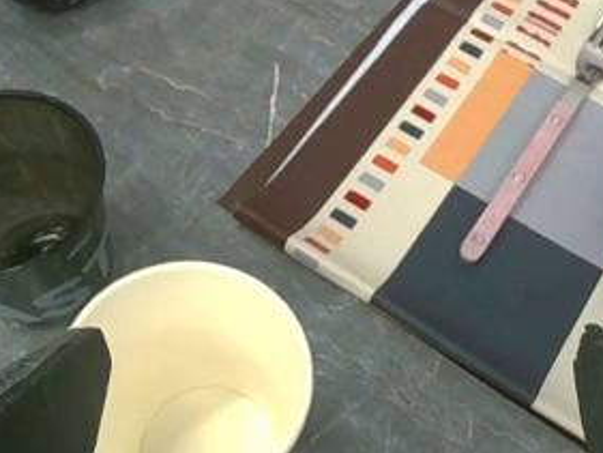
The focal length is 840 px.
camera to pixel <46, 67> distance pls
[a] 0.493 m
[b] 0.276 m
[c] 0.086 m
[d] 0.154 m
[a]

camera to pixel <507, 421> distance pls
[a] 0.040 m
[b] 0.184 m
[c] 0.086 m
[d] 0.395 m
[d]

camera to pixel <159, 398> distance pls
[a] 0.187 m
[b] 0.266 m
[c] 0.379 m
[c]

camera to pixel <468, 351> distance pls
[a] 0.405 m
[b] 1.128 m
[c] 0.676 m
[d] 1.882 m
[a]

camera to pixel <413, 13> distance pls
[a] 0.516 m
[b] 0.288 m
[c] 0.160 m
[a]

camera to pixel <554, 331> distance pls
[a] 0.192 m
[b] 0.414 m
[b]

